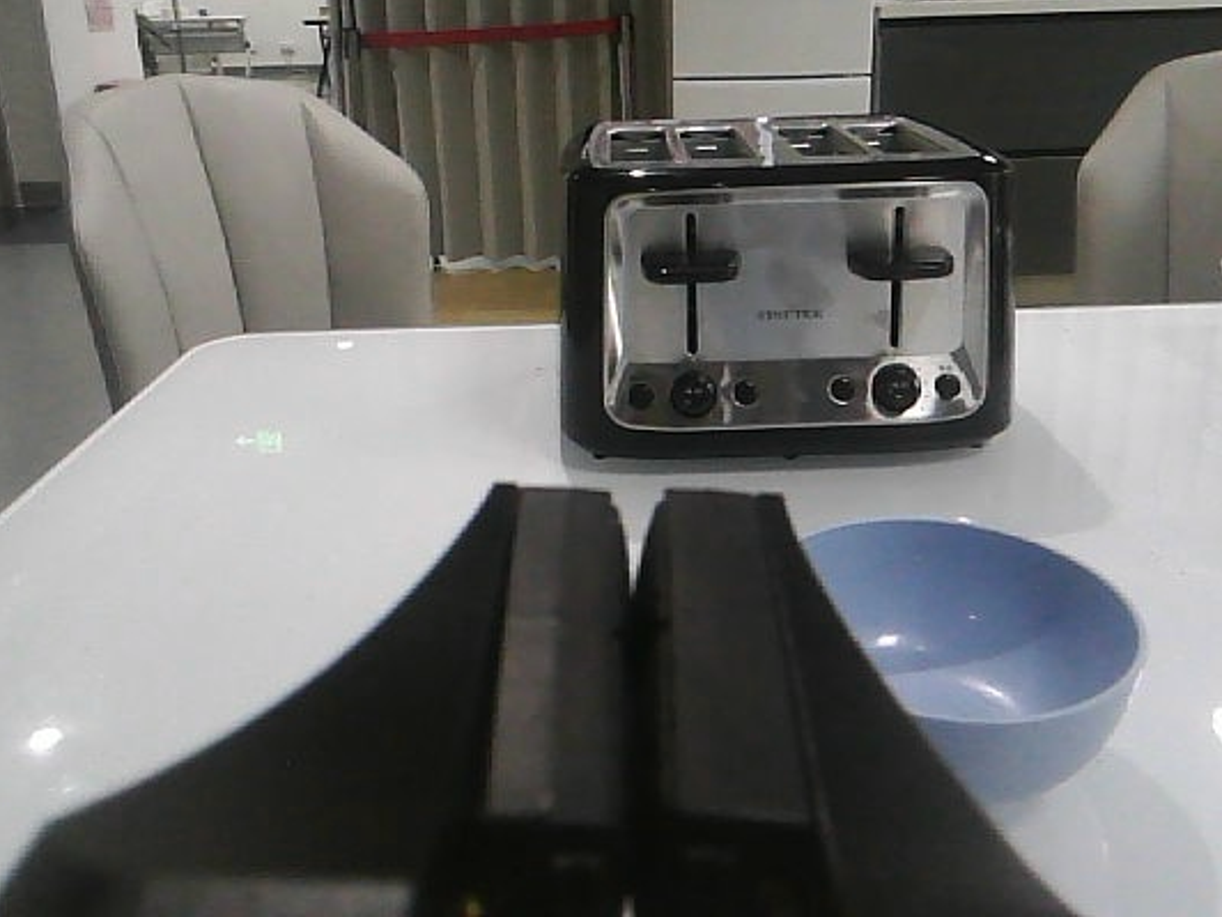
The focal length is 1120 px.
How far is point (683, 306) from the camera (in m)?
0.63
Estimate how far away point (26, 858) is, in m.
0.06
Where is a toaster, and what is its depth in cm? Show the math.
Position in the image: (786, 286)
Opposite edges: (563, 290), (1009, 281)
Apparent size = √((1009 - 563)² + (290 - 281)²) = 446 px
Real size ≈ 25.2 cm
Depth = focal length × real size / apparent size = 1120 × 25.2 / 446 = 63.3 cm
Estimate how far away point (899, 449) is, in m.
0.65
